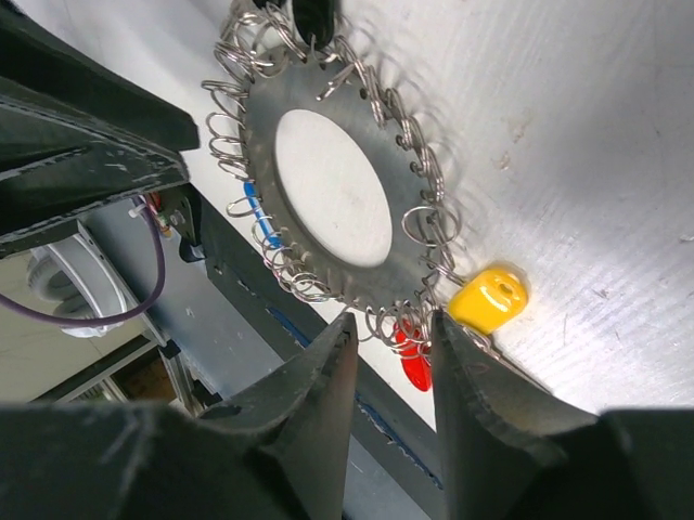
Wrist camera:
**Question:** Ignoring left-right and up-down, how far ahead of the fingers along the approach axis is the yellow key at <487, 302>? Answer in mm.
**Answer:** 24 mm.

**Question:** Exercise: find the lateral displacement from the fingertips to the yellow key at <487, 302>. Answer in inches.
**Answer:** That's 1.5 in right.

